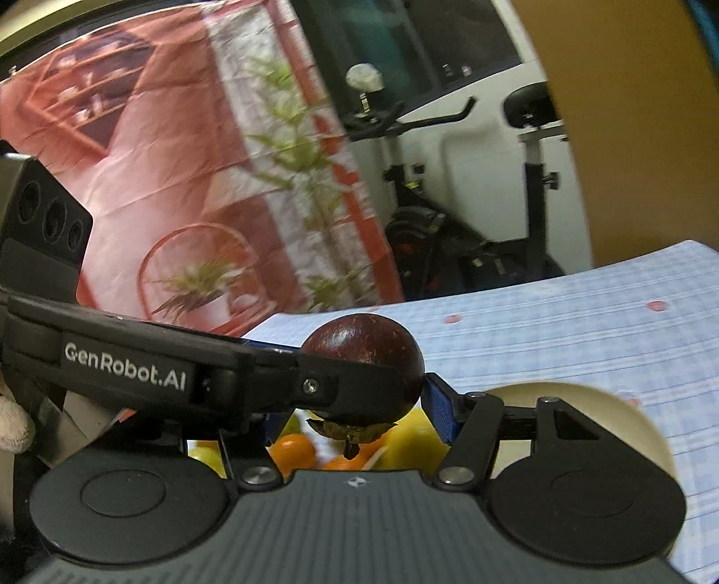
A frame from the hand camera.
- Tell me if the point at [555, 414] is farther away than the point at [198, 35].
- no
- Guess how far the point at [108, 230] is from the lens. Reply in plain English.
- Along the camera's viewing axis, the point at [108, 230] is 76.3 centimeters out.
- How much distance separates the camera from the point at [434, 307]? Reply in plain English.
- Seen from the camera, the point at [434, 307] lies at a depth of 48.4 centimeters.
- What's the camera depth reading for the point at [310, 258]? Reply in plain English.
- In camera coordinates, the point at [310, 258] has a depth of 112.2 centimeters.
